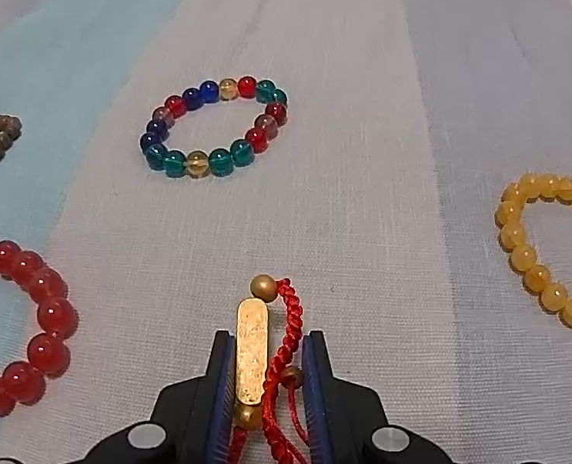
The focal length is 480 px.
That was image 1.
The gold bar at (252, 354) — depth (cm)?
12.0 cm.

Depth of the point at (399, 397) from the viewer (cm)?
13.4 cm.

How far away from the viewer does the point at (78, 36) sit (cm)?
27.4 cm.

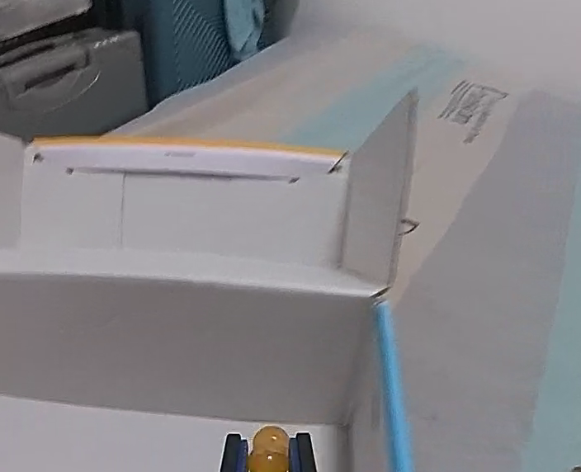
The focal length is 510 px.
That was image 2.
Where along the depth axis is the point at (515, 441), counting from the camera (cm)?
32.4 cm.

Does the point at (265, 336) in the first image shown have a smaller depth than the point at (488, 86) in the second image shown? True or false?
True.

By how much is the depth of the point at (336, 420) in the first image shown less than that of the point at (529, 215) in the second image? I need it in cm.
54.6 cm.

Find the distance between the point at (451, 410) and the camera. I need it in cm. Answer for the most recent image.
35.0 cm.

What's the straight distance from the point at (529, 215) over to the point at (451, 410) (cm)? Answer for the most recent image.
38.1 cm.

